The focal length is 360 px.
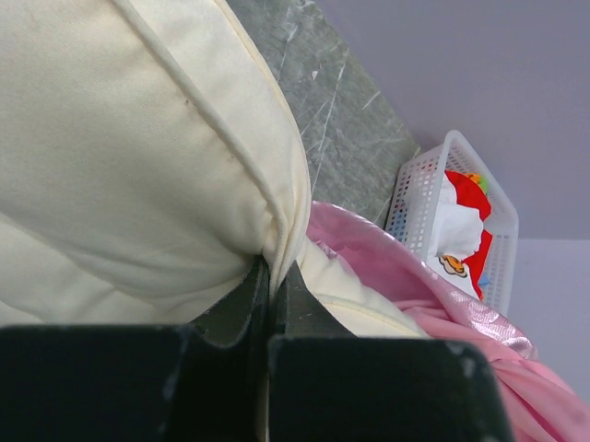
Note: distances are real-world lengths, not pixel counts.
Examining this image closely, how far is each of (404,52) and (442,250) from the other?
1.025 ft

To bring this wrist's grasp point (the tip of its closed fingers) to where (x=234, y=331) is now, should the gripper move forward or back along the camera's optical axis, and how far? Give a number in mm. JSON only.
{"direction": "back", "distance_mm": 73}

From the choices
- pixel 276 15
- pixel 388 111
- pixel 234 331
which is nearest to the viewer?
pixel 234 331

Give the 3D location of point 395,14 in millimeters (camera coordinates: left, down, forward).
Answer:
(-137, -284, 484)

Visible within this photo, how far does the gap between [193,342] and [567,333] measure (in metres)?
0.861

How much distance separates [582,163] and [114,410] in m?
0.746

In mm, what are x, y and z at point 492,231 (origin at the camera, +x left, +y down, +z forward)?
(-417, 17, 749)

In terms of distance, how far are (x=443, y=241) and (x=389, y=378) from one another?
1.912 feet

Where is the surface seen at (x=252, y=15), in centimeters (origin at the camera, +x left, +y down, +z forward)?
(5.0, -25.1, 43.0)

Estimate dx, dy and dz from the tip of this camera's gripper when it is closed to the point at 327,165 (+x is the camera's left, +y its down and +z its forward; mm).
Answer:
(-54, -100, 365)

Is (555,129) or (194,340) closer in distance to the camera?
(194,340)

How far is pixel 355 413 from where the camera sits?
2.9 cm

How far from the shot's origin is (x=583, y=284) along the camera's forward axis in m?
0.707

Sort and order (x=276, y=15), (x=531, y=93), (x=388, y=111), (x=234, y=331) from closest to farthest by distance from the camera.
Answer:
(x=234, y=331) < (x=276, y=15) < (x=531, y=93) < (x=388, y=111)

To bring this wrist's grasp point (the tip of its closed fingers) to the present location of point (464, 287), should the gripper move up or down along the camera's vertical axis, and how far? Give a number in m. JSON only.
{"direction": "down", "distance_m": 0.082}

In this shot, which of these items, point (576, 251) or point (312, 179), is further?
point (576, 251)

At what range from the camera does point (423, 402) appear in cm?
3.0

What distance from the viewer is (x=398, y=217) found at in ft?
1.895

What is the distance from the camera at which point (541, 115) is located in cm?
53.5

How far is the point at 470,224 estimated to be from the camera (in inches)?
23.05

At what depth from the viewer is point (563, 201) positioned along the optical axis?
2.206 feet

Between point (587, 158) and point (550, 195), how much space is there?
0.377 feet

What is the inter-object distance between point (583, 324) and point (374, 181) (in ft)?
1.636

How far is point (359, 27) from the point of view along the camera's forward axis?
51.7 cm

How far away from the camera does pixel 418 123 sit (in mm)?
641

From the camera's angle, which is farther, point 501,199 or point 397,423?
point 501,199

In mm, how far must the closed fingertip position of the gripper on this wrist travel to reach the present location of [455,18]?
472
